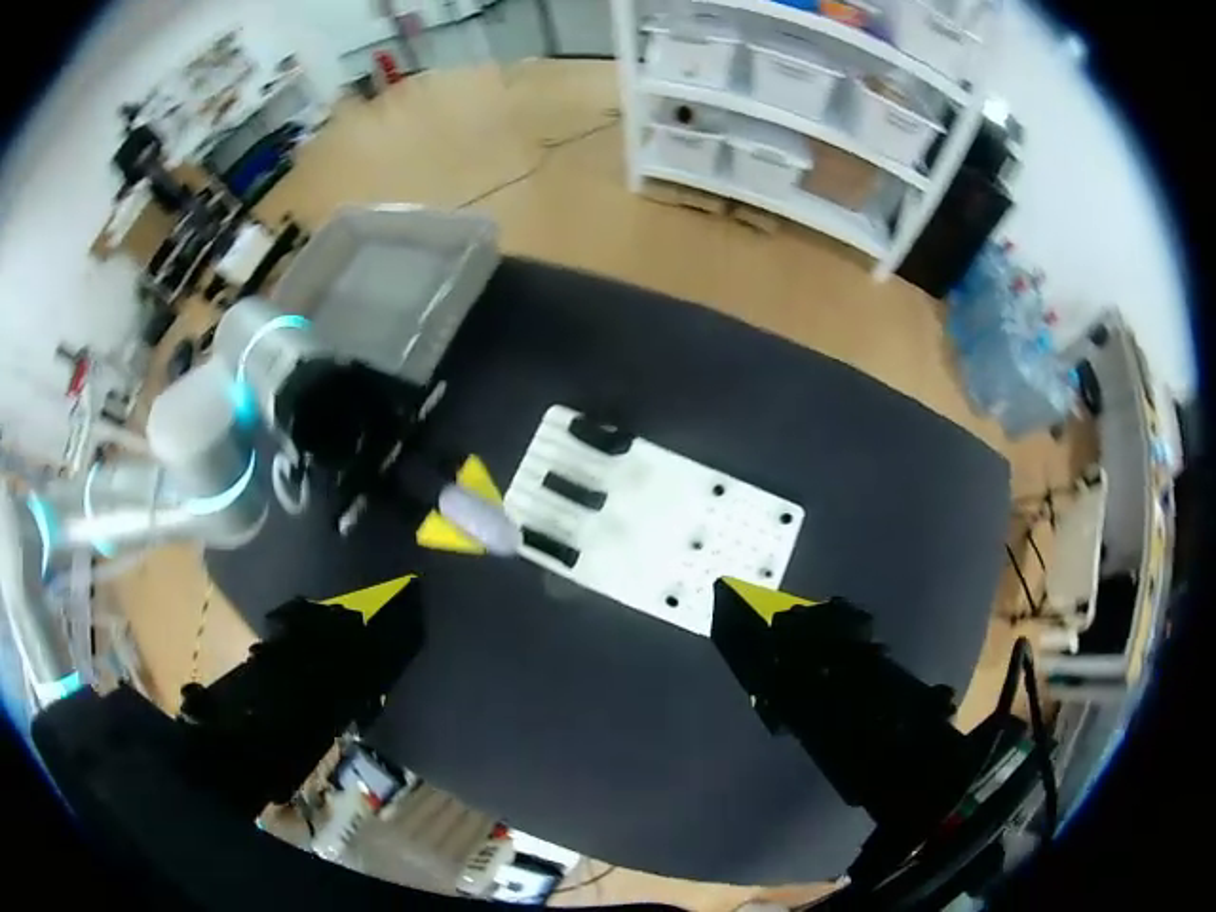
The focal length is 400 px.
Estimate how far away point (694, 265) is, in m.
1.385
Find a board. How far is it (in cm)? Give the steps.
Position in the image: (665, 534)
Edge pixels: (616, 602), (678, 455)
Apparent span = √((678 − 616)² + (602 − 455)²) = 160 px
Real span ≈ 16.1 cm
Distance = focal length × real span ÷ apparent span = 400 × 16.1 ÷ 160 = 40.3 cm
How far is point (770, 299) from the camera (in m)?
1.307
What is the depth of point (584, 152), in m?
1.669
